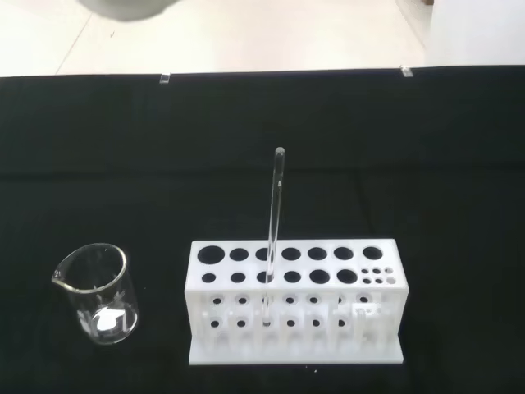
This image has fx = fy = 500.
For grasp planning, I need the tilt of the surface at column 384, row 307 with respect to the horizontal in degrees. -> 87 deg
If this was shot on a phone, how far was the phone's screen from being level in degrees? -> 49 deg
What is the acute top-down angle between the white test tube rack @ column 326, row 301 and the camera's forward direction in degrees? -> 88 deg
